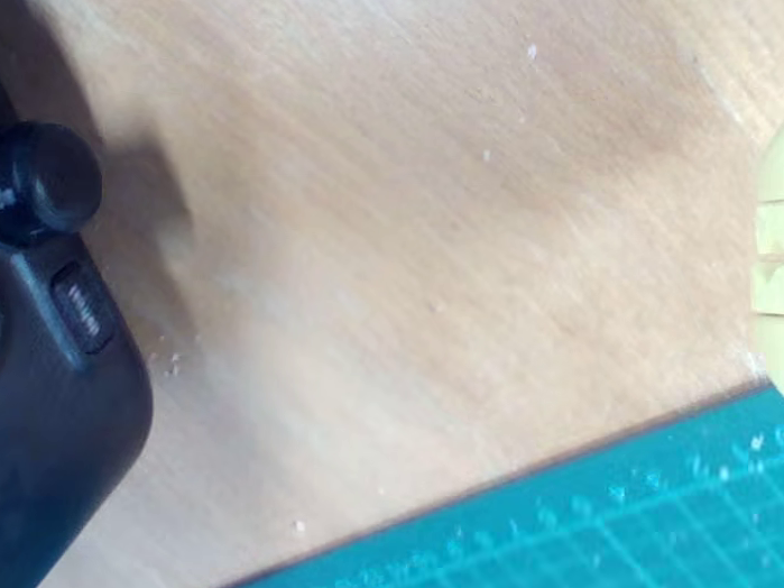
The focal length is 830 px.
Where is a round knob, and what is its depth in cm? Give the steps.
Position in the image: (35, 178)
Opposite edges: (19, 124), (53, 236)
Apparent span = sqrt((53 - 19)^2 + (236 - 124)^2) = 117 px
Physical span ≈ 3.3 cm
Depth = focal length * physical span / apparent span = 830 * 3.3 / 117 = 23.4 cm
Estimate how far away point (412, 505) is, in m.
0.332
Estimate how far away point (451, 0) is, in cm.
24.0
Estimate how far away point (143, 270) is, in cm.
32.6
